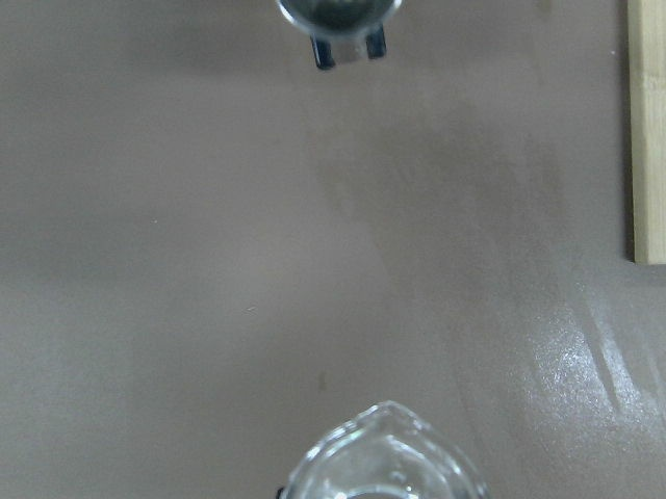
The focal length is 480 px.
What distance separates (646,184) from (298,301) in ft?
0.957

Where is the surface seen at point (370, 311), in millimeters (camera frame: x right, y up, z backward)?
(30, -52, -397)

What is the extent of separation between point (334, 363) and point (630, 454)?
24.9 cm

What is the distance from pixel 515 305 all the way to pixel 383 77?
21.8 cm

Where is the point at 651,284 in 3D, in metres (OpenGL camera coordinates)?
(0.258, -0.030, -0.389)

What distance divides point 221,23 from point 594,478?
19.14 inches

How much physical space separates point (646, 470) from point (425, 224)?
0.266 m

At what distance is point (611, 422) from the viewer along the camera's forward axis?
15.24 inches

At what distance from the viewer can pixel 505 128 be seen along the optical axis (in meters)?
0.397

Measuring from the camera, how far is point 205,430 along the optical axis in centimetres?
39.8

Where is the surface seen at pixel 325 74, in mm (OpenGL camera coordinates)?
(-8, 146, -404)

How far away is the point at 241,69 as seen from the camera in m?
0.406

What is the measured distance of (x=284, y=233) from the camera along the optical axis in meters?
0.401

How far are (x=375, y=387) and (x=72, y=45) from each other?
0.388 metres

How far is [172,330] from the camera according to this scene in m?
0.401

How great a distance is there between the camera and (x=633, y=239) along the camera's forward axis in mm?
391

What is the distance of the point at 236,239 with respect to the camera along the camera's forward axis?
40.2 centimetres

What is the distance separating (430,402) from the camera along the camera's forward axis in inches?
15.45
